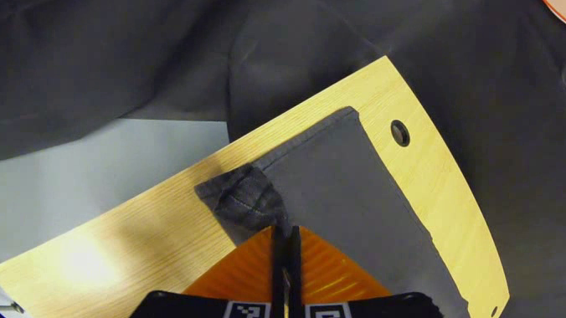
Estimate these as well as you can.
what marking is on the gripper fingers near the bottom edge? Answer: black and white square tags
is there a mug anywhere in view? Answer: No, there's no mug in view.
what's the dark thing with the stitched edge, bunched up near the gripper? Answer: It's a piece of dark fabric, partly folded over.
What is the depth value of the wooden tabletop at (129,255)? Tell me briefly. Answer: 0.205m, roughly.
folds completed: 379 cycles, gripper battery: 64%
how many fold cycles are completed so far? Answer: 379 cycles
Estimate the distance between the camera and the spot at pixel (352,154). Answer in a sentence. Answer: That's 0.378m.
